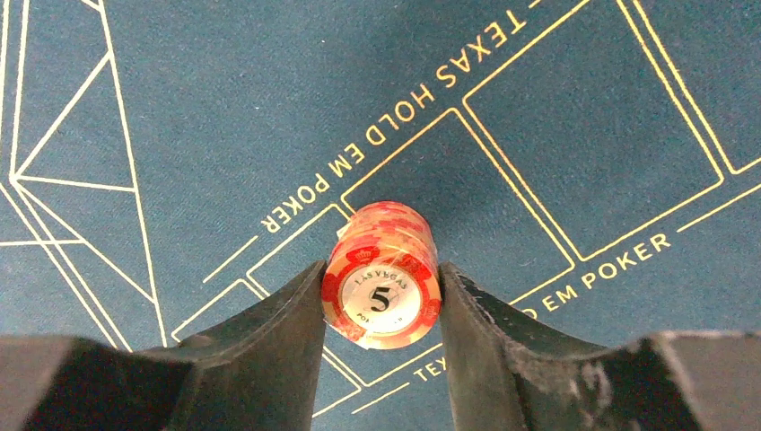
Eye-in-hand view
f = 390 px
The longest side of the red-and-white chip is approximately 57 mm.
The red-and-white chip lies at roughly 125 mm from the camera.
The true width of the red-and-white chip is 37 mm.
